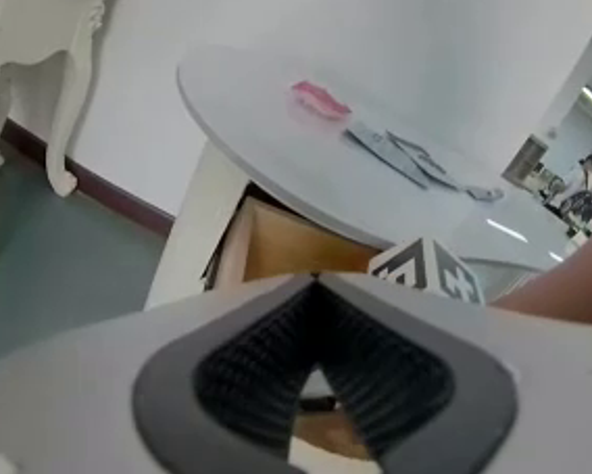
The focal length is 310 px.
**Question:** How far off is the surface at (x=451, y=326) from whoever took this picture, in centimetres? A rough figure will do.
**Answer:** 8

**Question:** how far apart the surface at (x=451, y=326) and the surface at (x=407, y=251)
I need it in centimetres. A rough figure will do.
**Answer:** 15

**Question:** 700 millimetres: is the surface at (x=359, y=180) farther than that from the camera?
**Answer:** no

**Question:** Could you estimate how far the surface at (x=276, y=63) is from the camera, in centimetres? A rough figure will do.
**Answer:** 57

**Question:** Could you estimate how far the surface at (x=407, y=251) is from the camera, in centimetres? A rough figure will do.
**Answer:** 23

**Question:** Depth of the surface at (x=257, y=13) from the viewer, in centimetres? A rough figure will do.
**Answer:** 63

